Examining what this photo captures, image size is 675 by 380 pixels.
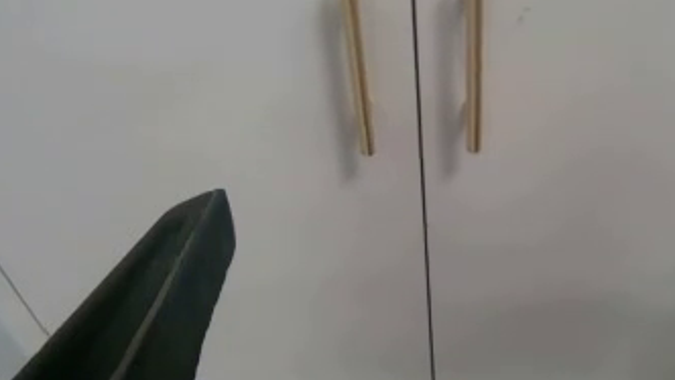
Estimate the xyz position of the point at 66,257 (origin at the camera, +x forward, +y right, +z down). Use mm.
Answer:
(664, -250, 65)

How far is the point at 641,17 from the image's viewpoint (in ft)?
1.525

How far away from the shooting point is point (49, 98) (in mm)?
548

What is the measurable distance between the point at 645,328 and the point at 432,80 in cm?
40.3

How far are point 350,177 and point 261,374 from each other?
319 mm

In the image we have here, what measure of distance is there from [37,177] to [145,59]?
0.161 meters

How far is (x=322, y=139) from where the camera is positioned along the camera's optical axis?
55.7 cm

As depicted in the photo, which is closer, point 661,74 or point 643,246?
point 661,74

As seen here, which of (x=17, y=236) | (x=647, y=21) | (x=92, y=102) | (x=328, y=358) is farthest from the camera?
(x=328, y=358)

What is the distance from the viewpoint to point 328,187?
590mm

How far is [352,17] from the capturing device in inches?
17.55

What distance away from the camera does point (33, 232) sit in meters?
0.643

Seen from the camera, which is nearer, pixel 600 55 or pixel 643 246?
pixel 600 55

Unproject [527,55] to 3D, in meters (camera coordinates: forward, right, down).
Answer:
(0.492, 0.142, -0.100)

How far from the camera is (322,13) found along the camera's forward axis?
48.4 cm

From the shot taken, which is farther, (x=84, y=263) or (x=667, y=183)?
(x=84, y=263)

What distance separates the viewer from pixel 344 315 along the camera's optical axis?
70.7 centimetres

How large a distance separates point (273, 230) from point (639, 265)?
1.182 feet

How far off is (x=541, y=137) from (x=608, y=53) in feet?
0.286

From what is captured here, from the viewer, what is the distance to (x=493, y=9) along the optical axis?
1.548 feet

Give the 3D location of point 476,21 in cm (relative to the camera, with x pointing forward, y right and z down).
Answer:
(44.7, 9.4, -11.2)

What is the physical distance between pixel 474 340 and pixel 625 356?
0.606 feet

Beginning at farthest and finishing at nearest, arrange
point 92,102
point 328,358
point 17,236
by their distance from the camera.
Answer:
point 328,358 → point 17,236 → point 92,102
